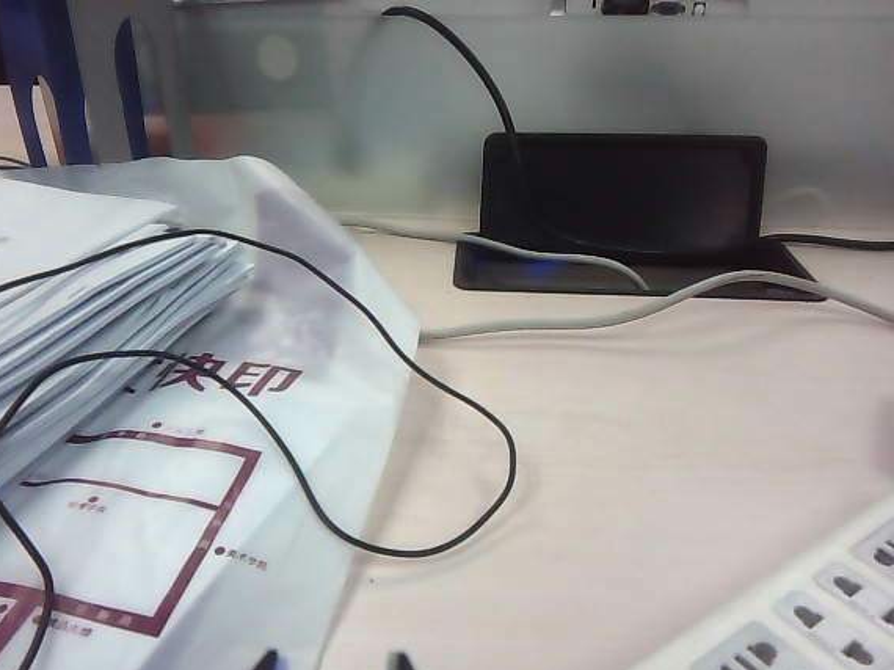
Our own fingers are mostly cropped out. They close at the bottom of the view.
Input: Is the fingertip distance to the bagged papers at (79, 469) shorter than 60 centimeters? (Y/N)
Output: Y
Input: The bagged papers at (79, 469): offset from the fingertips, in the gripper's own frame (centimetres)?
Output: left: 13.3; down: 10.4; forward: 18.4
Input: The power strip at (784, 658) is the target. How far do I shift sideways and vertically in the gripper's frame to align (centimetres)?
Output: right: 12.5; down: 10.2
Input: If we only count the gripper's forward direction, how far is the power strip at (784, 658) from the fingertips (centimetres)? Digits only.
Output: 8.7
